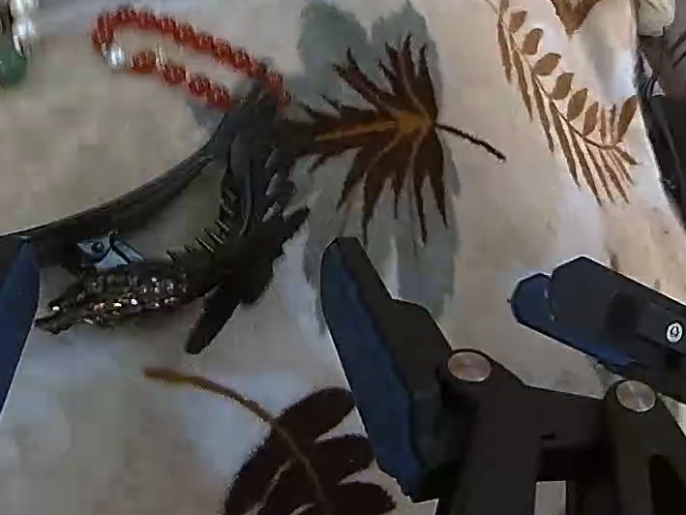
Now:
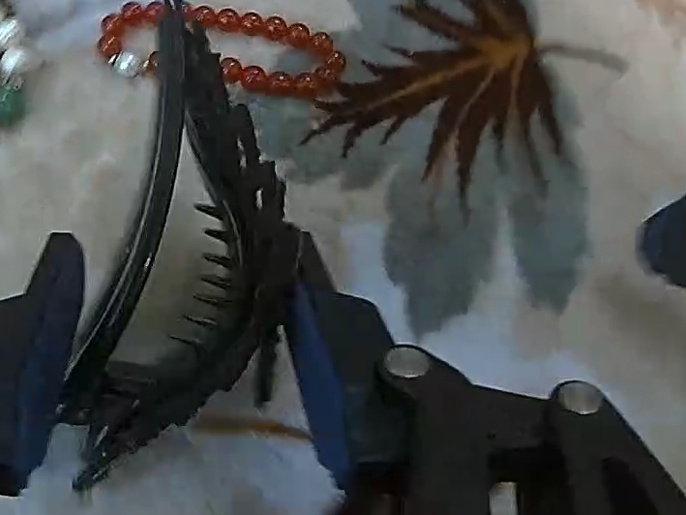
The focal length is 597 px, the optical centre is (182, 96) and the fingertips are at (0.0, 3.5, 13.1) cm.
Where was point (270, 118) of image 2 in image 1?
[227, 133]
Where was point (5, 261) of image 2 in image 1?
out of view
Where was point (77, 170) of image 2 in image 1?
[65, 139]
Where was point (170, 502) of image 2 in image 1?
[119, 439]
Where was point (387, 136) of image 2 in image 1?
[313, 168]
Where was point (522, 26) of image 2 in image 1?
[429, 105]
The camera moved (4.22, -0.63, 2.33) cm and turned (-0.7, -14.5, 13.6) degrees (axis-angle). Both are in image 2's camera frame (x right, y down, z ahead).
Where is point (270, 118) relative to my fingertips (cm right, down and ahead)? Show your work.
Same point in image 1: (227, 133)
Lens distortion: small
Corrected for the turn = (227, 133) rotated by (0.7, 14.5, -13.6) degrees = (391, 97)
Shift in x = 391 - 270 = 121 px
Pixels from centre = 391 - 182 = 209 px
Depth = (focal length · move right - pixels from centre · move ahead) / shift = (597 · 4.22 - 209 · 2.33) / 121 = (2519.34 - 486.97) / 121 = 2032.37 / 121 = 16.8 cm
Right of the camera = (x - centre x) · depth / focal length = (270 - 182) · 16.8 / 597 = 2.5 cm
Down from the camera = (y - centre y) · depth / focal length = (118 - 96) · 16.8 / 597 = 0.6 cm
From the fingertips = (right, down, depth) - fingertips = (2.5, 0.6, 16.8) - (0.0, 3.5, 13.1) = (2.5, -2.9, 3.7) cm
Between the fingers? no
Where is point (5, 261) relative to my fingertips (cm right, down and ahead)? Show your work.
Same point in image 1: out of view, so can't triangulate
Depth by eye ≈ 14.5 cm
Right of the camera ≈ -4.6 cm
Down from the camera ≈ 4.3 cm
From the fingertips = (right, down, depth) - fingertips = (-4.6, 4.3, 14.5) - (0.0, 3.5, 13.1) = (-4.6, 0.8, 1.4) cm
Between the fingers? maybe
